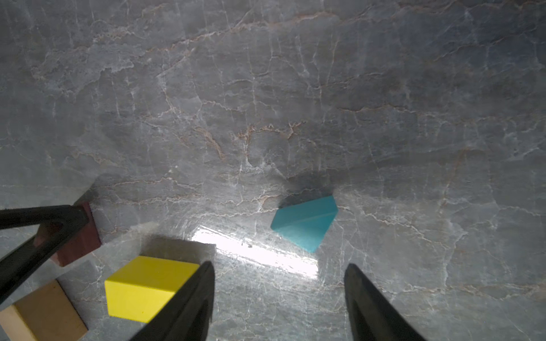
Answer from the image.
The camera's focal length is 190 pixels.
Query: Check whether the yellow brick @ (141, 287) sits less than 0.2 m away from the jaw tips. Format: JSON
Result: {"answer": true}
